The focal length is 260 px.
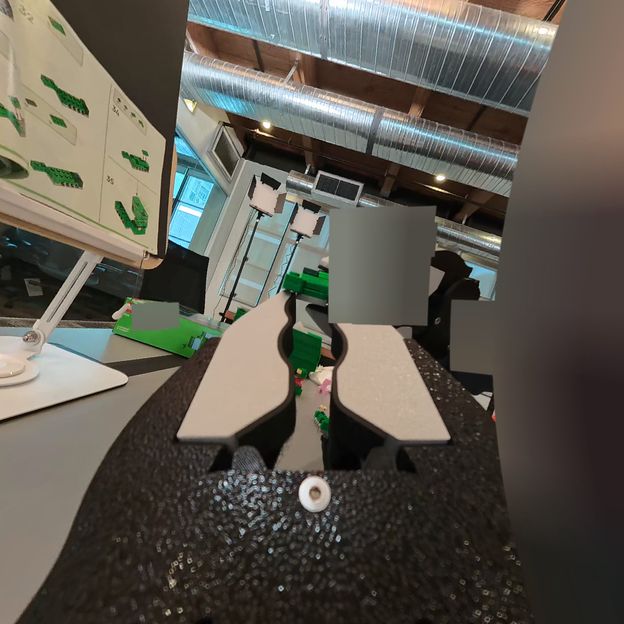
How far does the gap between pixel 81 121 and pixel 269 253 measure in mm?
4618

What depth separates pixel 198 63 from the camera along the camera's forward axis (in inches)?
102.04

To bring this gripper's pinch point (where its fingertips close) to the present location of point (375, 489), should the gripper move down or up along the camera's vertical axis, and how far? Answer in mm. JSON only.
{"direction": "down", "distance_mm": 43}

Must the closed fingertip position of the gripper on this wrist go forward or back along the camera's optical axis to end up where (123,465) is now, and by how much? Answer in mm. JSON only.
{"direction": "back", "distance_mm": 87}

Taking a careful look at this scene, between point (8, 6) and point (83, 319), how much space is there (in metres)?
3.557

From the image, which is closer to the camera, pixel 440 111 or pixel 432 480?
pixel 432 480

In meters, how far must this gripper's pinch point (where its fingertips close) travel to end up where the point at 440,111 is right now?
3.668

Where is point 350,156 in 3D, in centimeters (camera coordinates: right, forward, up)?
(57.6, 388.5, 230.8)

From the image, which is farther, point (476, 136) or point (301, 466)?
point (476, 136)

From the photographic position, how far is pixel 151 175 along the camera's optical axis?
367mm

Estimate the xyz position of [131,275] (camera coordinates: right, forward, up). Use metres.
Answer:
(-2.299, 3.340, 0.471)

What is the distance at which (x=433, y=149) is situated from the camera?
242.8cm

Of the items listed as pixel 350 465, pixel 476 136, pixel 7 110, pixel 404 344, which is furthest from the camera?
pixel 476 136

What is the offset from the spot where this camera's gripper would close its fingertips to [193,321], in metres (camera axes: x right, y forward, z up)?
(-0.248, 0.404, -0.029)

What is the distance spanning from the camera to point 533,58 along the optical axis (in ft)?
5.321

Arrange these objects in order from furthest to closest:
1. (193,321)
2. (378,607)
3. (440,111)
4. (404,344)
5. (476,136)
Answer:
(440,111) → (476,136) → (193,321) → (404,344) → (378,607)

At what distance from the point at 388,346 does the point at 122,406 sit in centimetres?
31.7

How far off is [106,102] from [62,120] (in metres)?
0.075

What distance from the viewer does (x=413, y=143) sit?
2.443 metres

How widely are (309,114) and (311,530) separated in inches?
125.03

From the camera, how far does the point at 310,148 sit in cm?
361.1

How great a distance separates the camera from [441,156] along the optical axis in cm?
244.4

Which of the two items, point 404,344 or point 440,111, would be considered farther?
point 440,111

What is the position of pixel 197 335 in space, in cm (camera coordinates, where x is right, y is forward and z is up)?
(-23.9, 54.7, -4.9)

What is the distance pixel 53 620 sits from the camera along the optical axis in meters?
0.038

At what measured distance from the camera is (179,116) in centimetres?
294.1

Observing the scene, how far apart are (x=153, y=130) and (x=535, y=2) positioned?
9.721 ft
